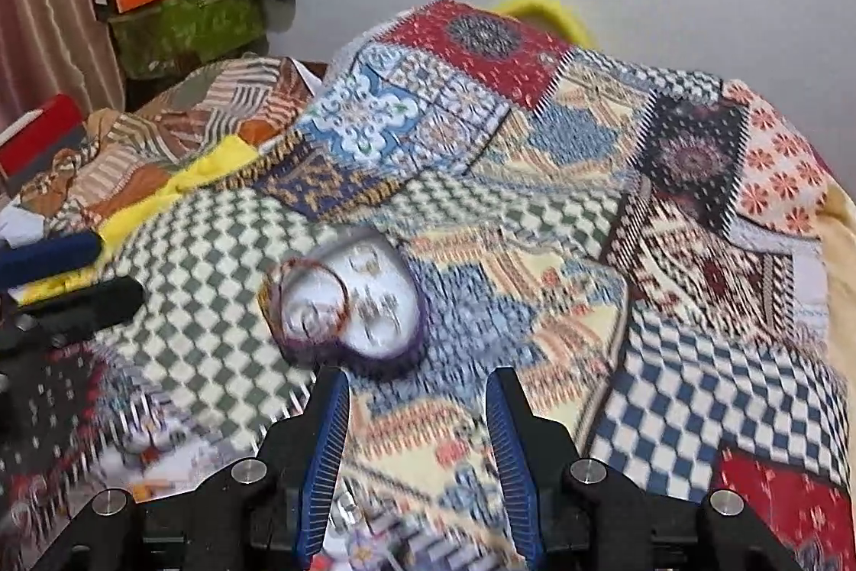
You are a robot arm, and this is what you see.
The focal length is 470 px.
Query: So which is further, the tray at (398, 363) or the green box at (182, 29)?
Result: The green box is the farther one.
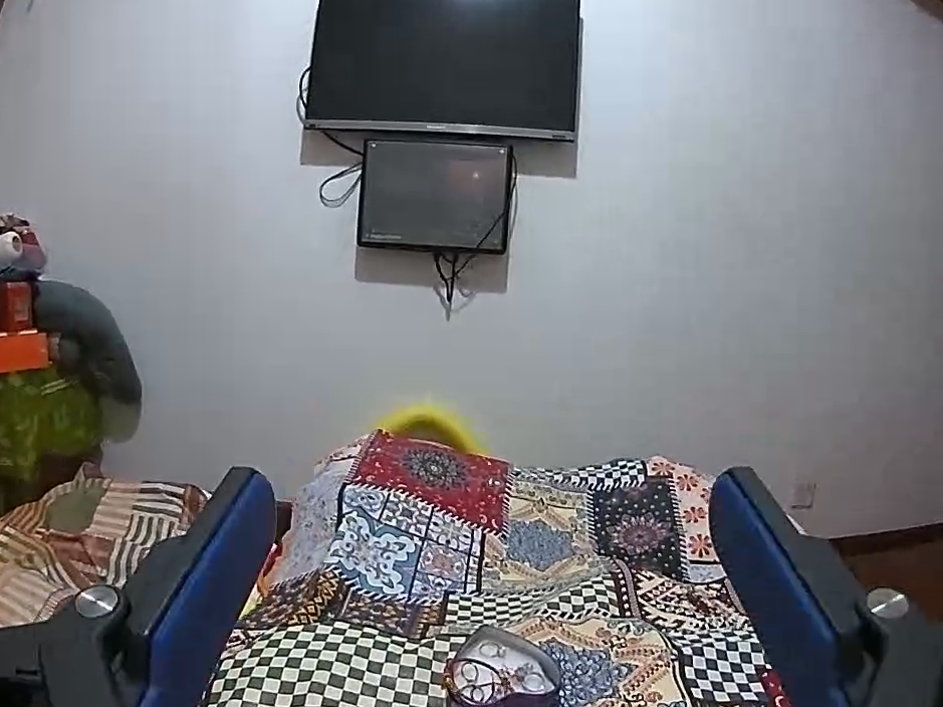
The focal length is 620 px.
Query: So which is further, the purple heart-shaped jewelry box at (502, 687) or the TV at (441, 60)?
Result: The TV is the farther one.
